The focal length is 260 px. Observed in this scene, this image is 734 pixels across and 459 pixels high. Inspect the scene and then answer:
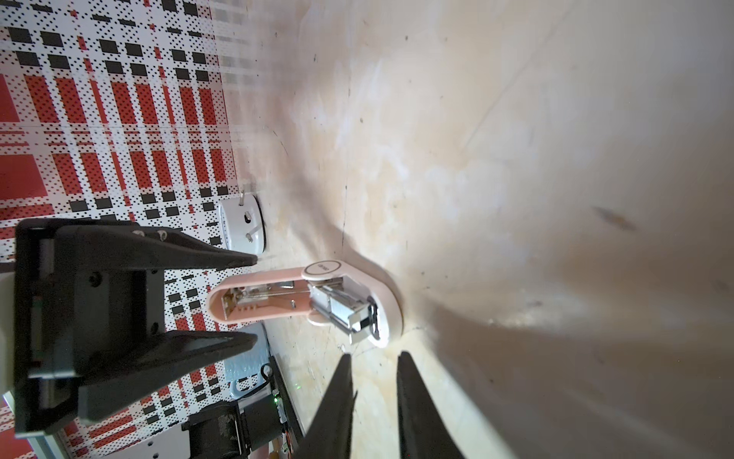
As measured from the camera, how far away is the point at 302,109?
0.167 meters

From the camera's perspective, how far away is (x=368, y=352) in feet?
0.485

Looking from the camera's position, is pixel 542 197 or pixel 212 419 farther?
pixel 212 419

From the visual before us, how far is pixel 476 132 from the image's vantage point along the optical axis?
0.067 metres

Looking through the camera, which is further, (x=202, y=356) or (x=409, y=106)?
(x=202, y=356)

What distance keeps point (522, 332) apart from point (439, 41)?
7.7 centimetres

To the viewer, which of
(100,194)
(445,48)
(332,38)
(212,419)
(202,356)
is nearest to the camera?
(445,48)

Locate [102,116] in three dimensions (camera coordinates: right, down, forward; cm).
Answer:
(-50.0, -18.7, 47.6)

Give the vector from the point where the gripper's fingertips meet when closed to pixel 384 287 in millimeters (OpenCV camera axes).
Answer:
(7, -23, 24)

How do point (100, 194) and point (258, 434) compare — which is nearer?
point (258, 434)

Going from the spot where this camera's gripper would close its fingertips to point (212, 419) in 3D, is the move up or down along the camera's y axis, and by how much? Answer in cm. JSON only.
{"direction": "down", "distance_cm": 21.6}

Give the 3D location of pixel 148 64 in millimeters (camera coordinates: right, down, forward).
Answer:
(-431, -289, 494)

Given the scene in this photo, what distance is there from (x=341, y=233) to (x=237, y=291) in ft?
0.225

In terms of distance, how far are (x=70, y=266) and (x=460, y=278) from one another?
0.598ft

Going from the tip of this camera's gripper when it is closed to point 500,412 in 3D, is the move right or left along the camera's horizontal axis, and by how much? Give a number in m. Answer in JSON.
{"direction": "right", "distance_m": 0.040}

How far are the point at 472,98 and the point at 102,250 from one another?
18.2 centimetres

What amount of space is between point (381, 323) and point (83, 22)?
2.295 feet

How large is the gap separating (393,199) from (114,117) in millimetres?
652

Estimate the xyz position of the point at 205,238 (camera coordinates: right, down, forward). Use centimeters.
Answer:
(-39.8, 3.1, 61.2)

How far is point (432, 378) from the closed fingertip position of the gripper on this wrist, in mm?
28

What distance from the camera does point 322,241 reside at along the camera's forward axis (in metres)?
0.180

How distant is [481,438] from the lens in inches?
3.38

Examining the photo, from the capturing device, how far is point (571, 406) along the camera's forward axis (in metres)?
0.060

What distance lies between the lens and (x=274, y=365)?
1.651 ft

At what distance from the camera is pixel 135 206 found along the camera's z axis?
20.84 inches

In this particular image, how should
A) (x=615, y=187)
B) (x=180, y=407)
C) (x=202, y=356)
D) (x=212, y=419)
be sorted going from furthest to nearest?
(x=180, y=407), (x=212, y=419), (x=202, y=356), (x=615, y=187)

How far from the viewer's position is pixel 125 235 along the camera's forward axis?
0.448 ft
